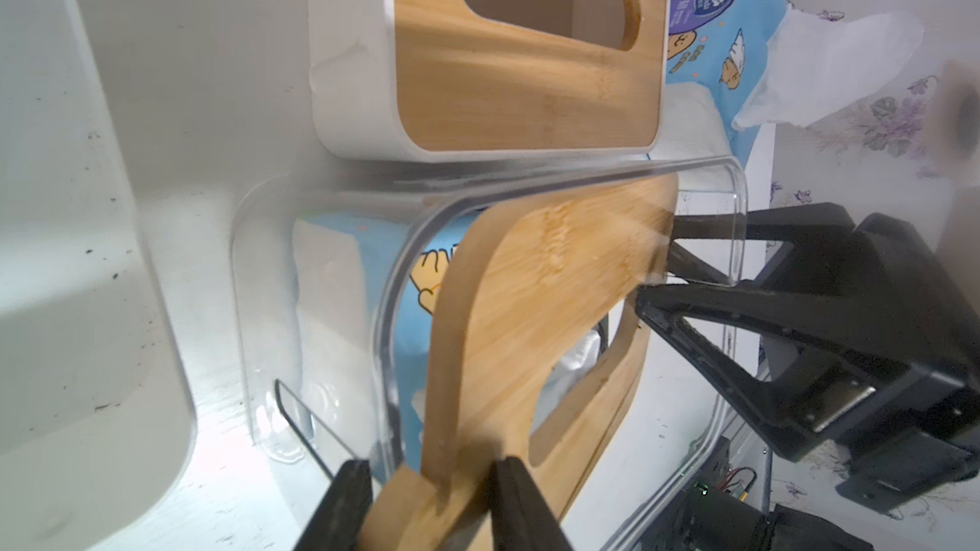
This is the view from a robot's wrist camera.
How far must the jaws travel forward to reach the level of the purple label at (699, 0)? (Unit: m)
0.269 m
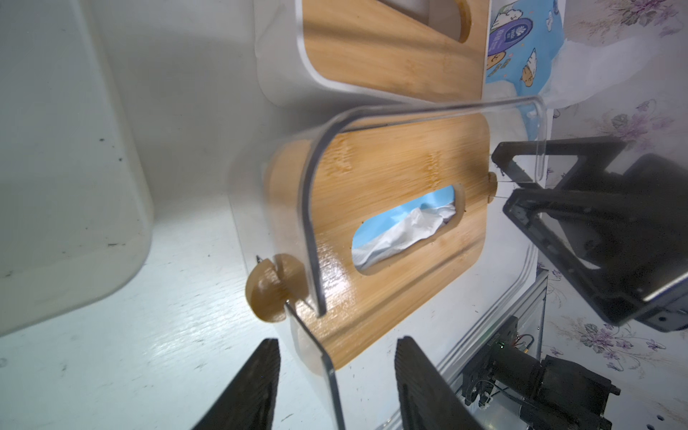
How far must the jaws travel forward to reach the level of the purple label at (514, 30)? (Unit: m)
0.250 m
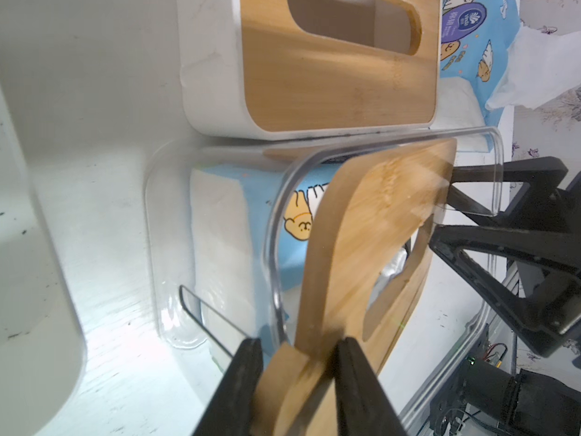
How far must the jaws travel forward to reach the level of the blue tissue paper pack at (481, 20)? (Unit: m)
0.257 m
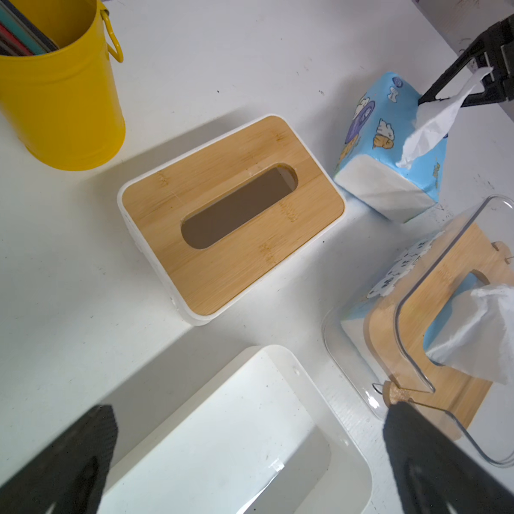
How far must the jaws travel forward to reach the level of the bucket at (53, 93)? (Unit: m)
0.160 m
